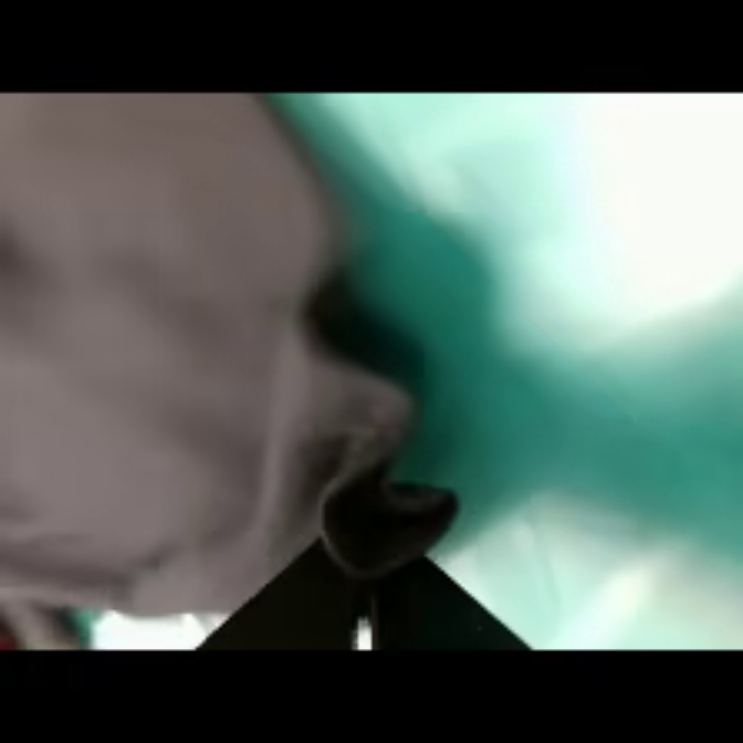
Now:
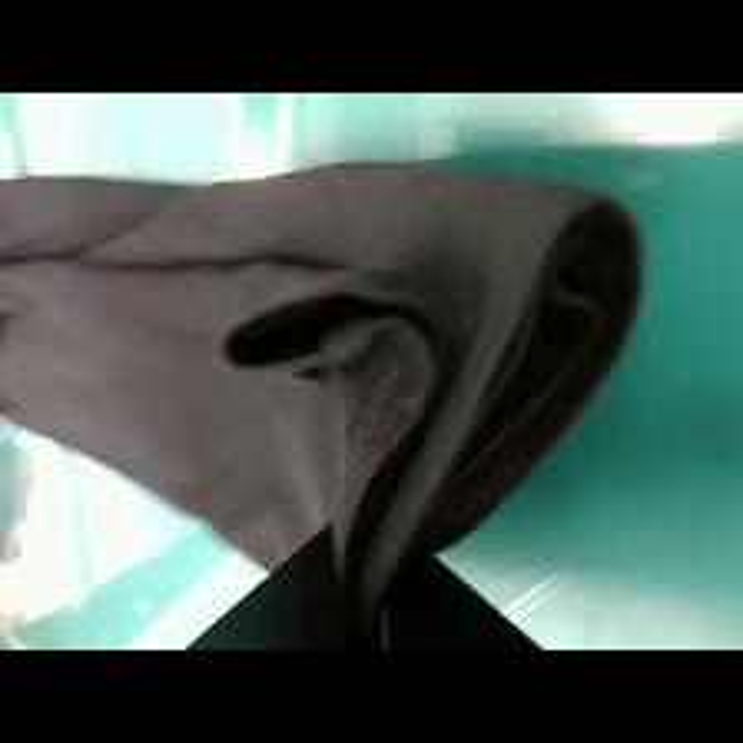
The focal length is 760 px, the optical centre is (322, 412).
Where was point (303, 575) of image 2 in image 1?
on the gripper
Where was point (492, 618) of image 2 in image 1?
on the gripper
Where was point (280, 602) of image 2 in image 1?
on the gripper
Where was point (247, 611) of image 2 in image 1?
on the gripper
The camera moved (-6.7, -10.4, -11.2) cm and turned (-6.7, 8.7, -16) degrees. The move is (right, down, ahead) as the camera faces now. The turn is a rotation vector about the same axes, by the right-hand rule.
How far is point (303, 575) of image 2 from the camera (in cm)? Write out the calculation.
In image 1: it moves with the camera, so can't triangulate
Estimated depth ≈ 12.9 cm
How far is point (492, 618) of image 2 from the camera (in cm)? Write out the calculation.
In image 1: it moves with the camera, so can't triangulate
Estimated depth ≈ 11.3 cm
